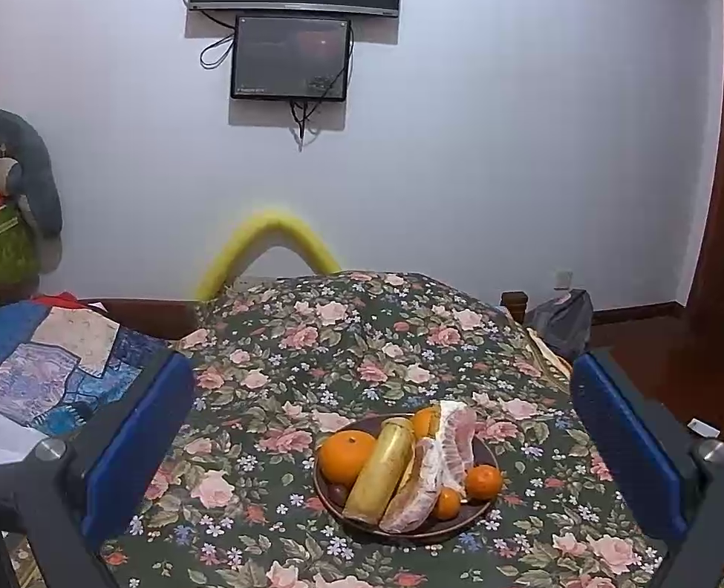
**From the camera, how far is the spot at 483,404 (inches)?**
It's 24.1 in away.

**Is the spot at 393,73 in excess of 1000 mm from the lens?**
yes

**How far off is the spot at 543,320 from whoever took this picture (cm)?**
The camera is 164.1 cm from the spot at 543,320.

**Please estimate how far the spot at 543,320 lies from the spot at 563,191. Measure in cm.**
Somewhere around 57.7 cm.

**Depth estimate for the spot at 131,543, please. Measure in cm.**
Close to 34.4 cm.

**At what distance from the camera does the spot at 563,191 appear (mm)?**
The spot at 563,191 sits about 1774 mm away.

